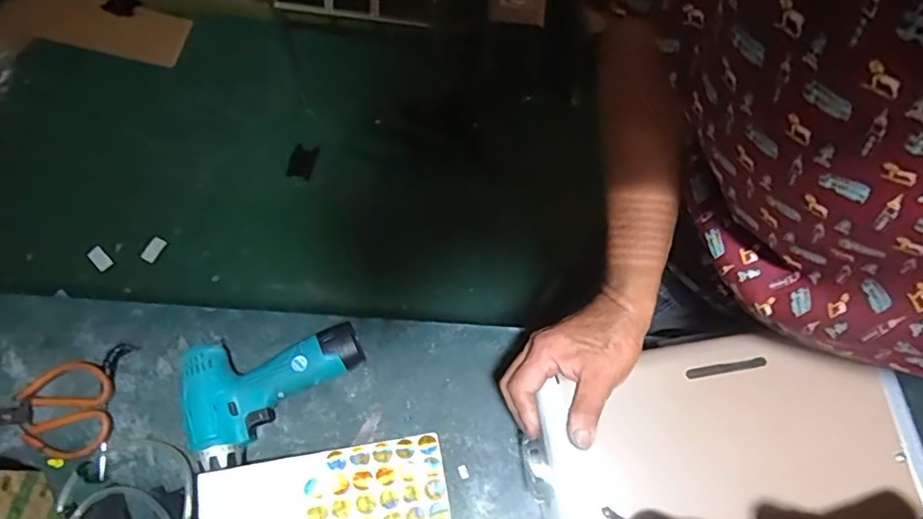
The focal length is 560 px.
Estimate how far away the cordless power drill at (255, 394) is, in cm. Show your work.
Endpoints: (180, 389), (365, 360)
Physical span ~ 20.6 cm
Span in the image = sqrt((365 - 180)**2 + (389 - 360)**2) = 187 px
Distance = focal length * physical span / span in the image = 560 * 20.6 / 187 = 61.7 cm
